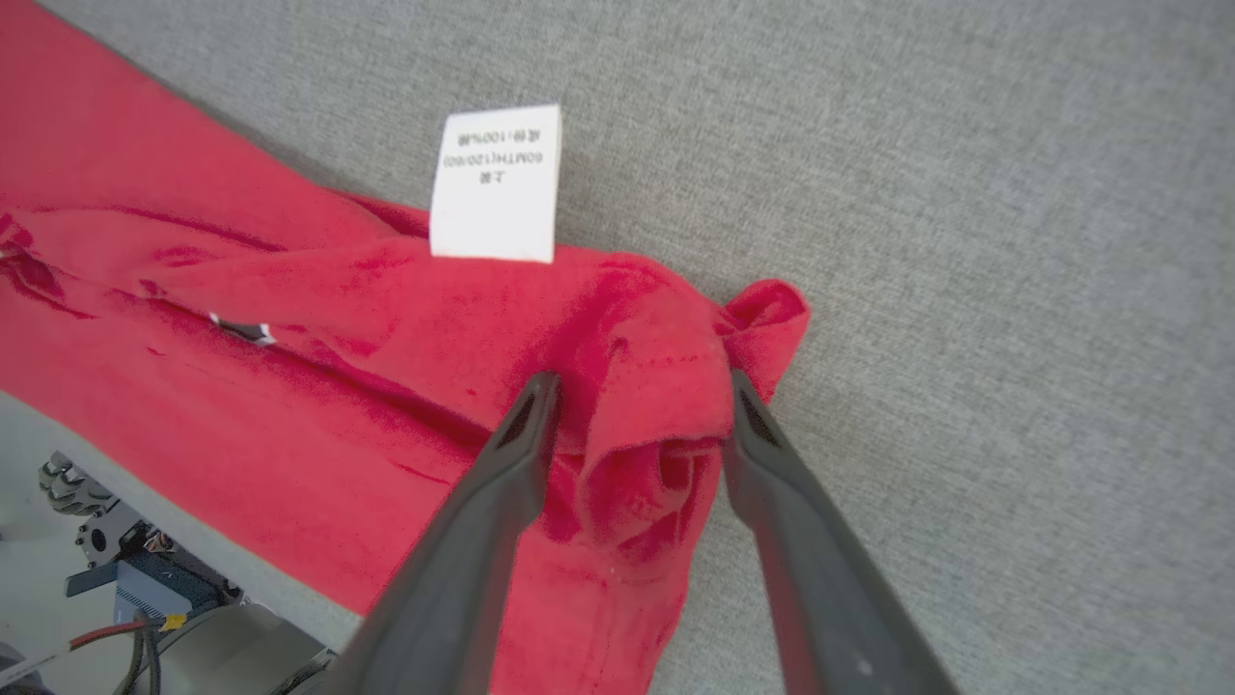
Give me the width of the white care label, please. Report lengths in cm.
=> 2.7 cm
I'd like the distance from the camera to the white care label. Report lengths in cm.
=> 9.9 cm
